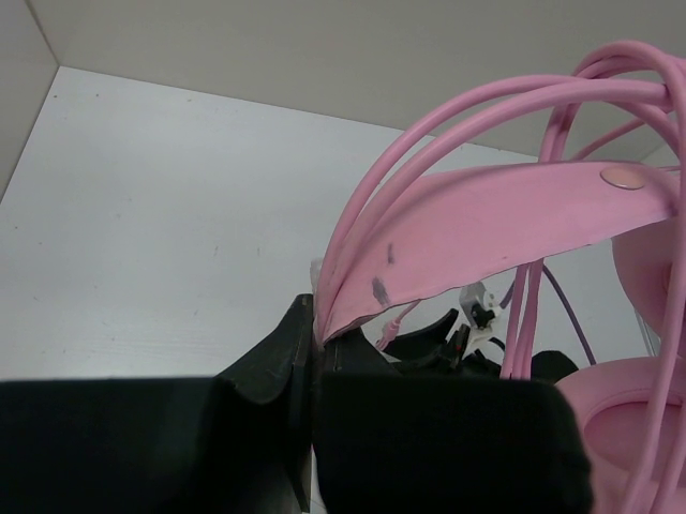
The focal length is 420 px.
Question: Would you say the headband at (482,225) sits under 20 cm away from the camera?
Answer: Yes

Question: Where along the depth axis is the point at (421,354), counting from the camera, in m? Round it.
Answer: About 0.55 m

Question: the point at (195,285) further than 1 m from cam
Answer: No

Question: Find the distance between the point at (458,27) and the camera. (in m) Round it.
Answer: About 0.65 m

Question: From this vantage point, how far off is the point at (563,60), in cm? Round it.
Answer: About 71 cm

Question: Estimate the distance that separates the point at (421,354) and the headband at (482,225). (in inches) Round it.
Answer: About 18 in

